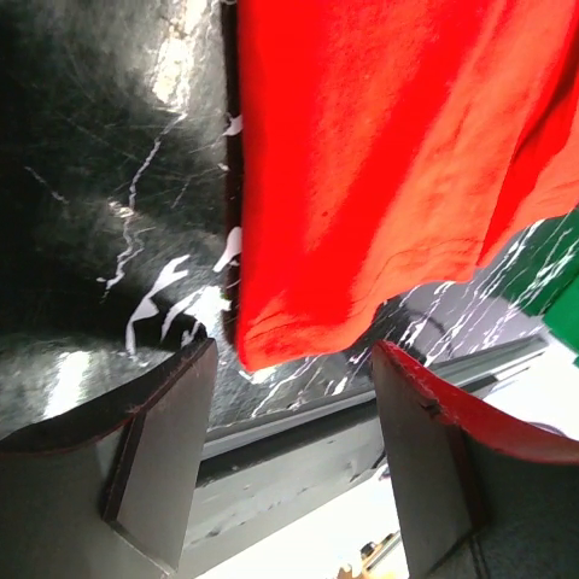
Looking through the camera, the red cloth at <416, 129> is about thirteen centimetres away.
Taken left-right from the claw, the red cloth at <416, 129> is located four centimetres right.
